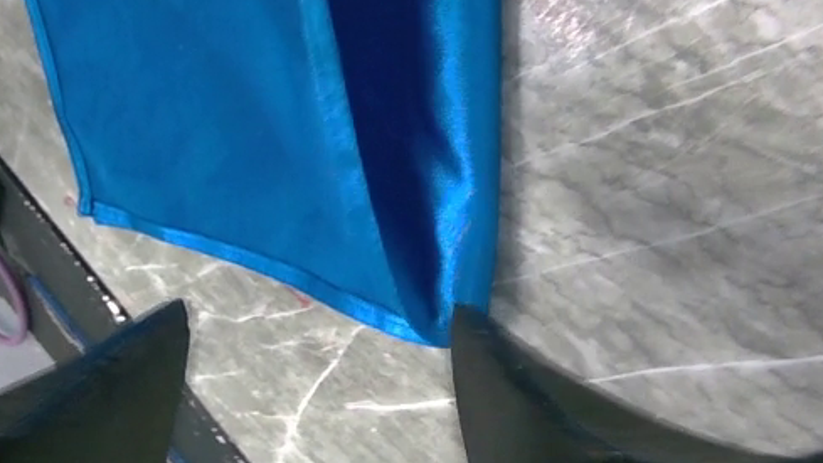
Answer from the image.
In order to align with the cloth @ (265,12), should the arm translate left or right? left
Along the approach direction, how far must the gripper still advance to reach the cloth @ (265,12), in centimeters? 12.3
